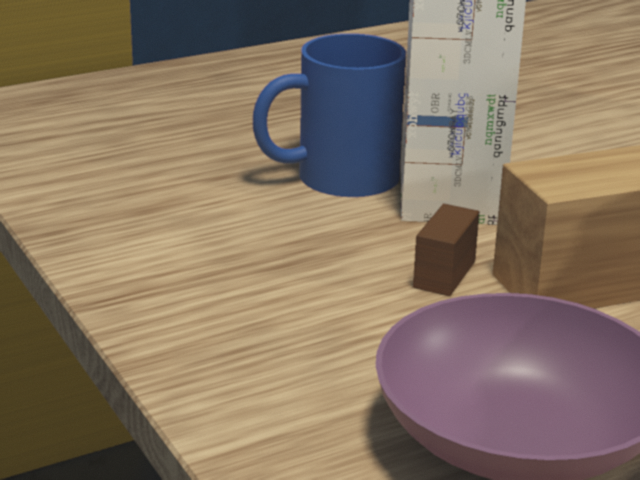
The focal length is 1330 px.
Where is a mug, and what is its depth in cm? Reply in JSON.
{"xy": [343, 114], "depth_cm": 86.7}
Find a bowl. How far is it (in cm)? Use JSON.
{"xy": [516, 385], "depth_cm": 69.2}
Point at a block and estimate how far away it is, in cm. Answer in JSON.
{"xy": [445, 249], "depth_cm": 76.6}
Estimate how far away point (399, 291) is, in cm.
78.4
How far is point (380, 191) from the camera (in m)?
0.899
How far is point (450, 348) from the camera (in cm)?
69.5
